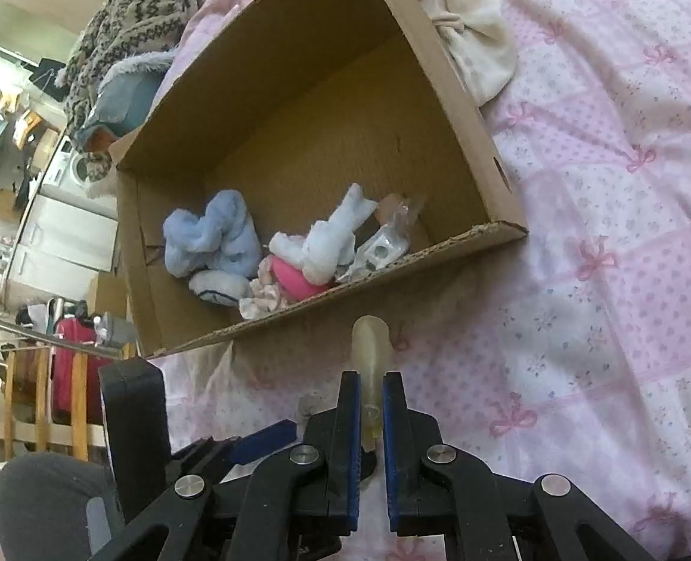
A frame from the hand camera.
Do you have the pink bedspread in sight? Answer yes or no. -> yes
